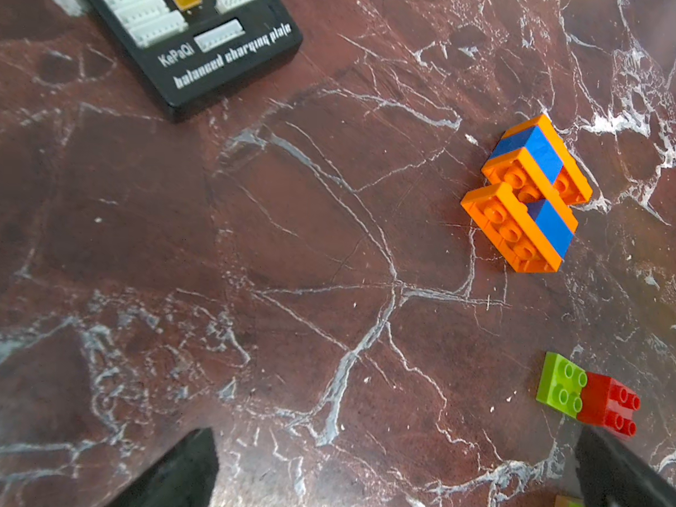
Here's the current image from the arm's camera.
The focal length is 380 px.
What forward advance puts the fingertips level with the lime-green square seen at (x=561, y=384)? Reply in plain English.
Something like 11.9 cm.
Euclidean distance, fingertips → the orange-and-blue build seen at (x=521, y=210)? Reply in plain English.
15.5 cm from the fingertips.
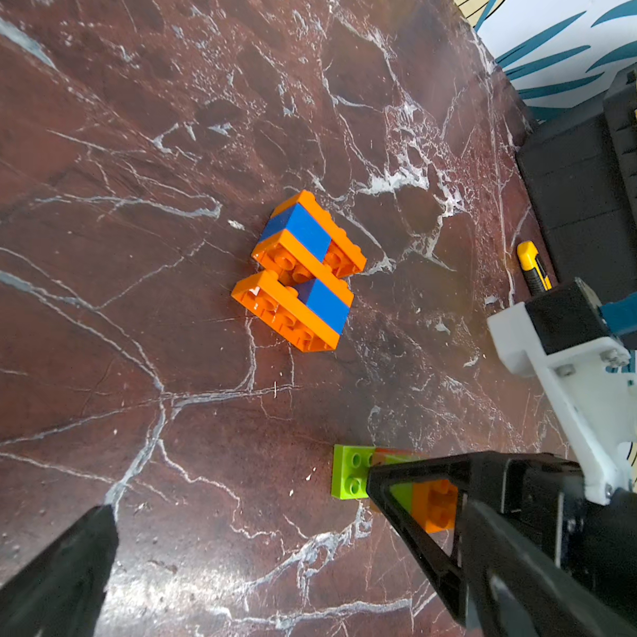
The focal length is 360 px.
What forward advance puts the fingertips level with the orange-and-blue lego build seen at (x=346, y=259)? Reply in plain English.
Something like 16.9 cm.
